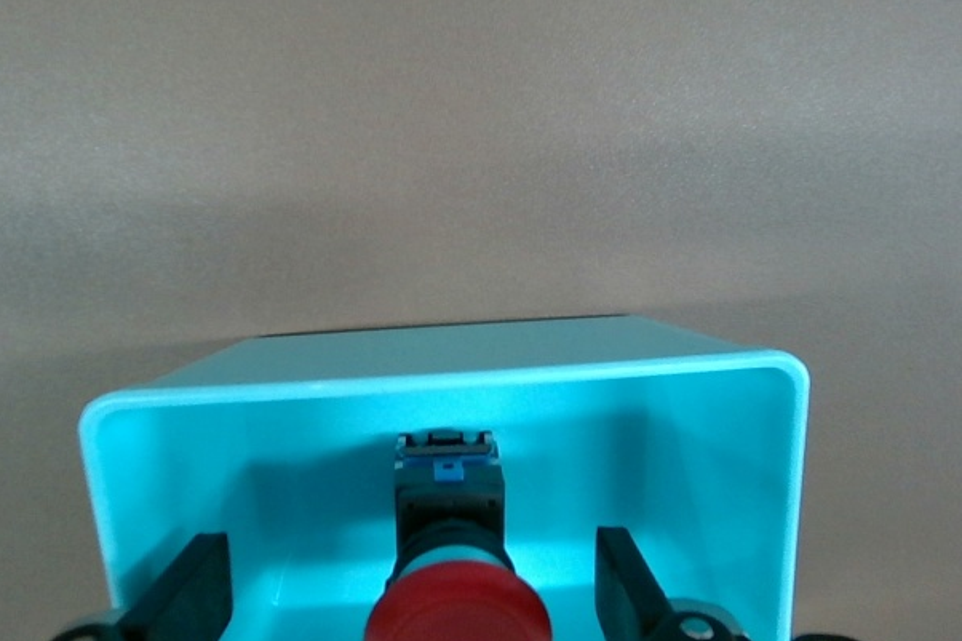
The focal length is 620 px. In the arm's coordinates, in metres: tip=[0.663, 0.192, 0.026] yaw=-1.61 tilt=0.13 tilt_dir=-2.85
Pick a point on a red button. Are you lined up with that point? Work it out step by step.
Red button: at (459, 624)
Where the gripper would land: (416, 544)
Gap right in the picture ≈ 0.010 m
Gap up in the picture ≈ 0.010 m (measured in the arm's xy plane; from this camera angle, the point appears below the landing spot)
Picture right, in the arm's axes = (cos(yaw), sin(yaw)) = (cos(-1.61), sin(-1.61)) = (-0.039, -0.999)
Picture up, in the arm's axes = (-sin(yaw), cos(yaw)) = (0.999, -0.039)
Move = gap right × picture right + gap up × picture up = 0.010 × (-0.039, -0.999) + 0.010 × (0.999, -0.039) = (0.010, -0.010) m
Target = tip + move = (0.663, 0.192) + (0.010, -0.010) = (0.673, 0.182) m
Distance to move = √(0.010² + (-0.010)²) = 0.014 m
Lined up (within 0.02 m)? 0.014 < 0.02, so yes
